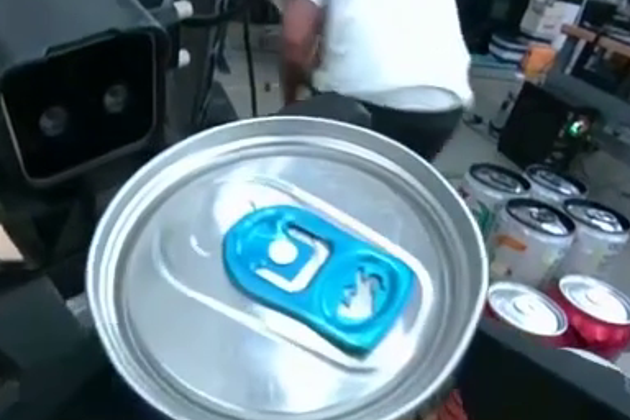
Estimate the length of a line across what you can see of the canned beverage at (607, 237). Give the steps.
Actual size ~ 4.2 cm
Opposite edges: (575, 236), (629, 239)
Size in pixels = sqrt((629 - 575)**2 + (239 - 236)**2) = 54 px
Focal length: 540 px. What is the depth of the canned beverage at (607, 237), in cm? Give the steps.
Depth = focal length * actual size / size in pixels = 540 * 4.2 / 54 = 42.0 cm
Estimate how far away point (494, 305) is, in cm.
35.9
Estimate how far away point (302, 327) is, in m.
0.082
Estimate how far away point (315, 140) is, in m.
0.099
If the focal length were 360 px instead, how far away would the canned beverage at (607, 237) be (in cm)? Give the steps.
Depth = focal length * actual size / size in pixels = 360 * 4.2 / 54 = 28.0 cm
